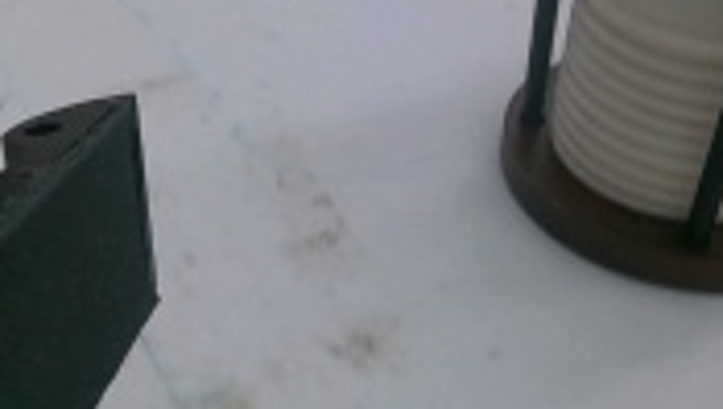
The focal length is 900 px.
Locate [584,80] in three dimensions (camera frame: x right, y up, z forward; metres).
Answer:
(0.059, 0.033, 0.232)

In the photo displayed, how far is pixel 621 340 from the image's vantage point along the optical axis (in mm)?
215

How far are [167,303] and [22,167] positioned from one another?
143mm

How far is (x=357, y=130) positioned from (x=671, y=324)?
0.377 feet

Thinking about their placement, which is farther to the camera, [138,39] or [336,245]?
[138,39]

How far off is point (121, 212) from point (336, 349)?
122mm

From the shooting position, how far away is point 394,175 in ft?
0.875

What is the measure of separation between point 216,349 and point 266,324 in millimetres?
13

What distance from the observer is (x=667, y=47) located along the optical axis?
207mm

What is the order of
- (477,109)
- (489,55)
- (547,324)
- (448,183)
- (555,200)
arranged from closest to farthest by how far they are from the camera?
(547,324) < (555,200) < (448,183) < (477,109) < (489,55)

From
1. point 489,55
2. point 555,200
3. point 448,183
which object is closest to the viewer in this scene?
point 555,200

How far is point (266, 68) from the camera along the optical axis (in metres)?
0.314

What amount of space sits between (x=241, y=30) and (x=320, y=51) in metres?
0.033

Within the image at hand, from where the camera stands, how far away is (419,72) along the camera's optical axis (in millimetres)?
314

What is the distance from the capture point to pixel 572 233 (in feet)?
0.778

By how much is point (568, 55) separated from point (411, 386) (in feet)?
0.324

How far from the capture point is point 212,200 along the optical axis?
257 mm

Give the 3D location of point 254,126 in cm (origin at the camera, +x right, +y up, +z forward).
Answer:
(-3.3, 2.5, 28.6)

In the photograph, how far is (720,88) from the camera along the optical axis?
0.676ft

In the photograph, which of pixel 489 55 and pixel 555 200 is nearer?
pixel 555 200

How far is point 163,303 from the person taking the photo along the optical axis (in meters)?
0.226

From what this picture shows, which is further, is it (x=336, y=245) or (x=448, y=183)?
(x=448, y=183)

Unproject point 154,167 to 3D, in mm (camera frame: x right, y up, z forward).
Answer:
(-60, 11, 269)
